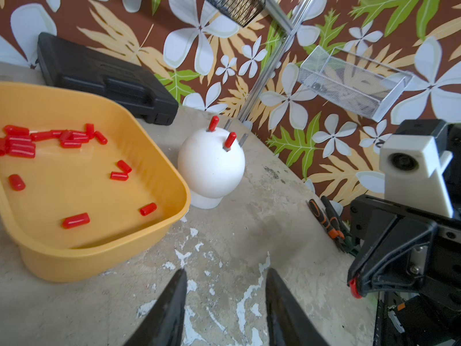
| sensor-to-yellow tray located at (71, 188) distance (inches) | 9.5 |
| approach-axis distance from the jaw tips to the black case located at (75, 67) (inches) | 12.4 |
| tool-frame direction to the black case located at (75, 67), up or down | up |
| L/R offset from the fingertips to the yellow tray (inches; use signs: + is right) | -7.7 |
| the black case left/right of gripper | left |
